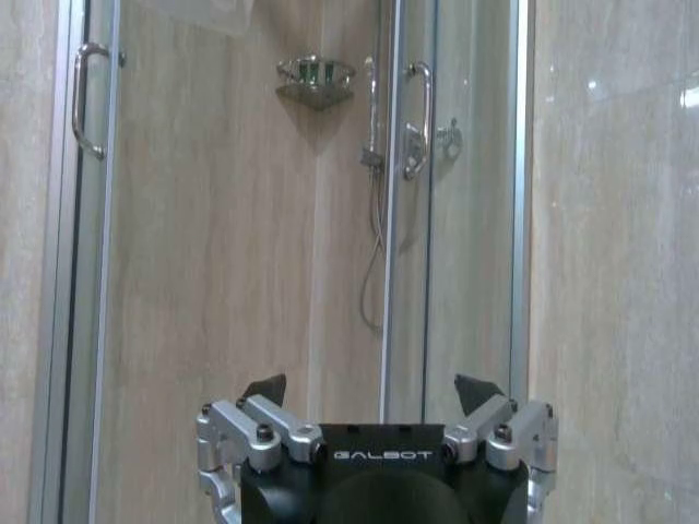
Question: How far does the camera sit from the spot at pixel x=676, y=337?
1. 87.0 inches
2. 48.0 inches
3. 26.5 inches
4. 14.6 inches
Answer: 3

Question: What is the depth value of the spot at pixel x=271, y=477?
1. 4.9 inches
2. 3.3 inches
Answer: 1

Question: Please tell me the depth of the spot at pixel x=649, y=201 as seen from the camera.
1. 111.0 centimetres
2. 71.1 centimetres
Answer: 2

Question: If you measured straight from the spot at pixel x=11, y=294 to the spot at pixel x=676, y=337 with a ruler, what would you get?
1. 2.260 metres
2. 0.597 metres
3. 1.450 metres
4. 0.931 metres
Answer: 3

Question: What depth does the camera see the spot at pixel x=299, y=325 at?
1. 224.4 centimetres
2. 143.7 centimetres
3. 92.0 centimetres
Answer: 2

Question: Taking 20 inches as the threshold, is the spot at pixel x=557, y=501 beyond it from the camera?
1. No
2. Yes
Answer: 2

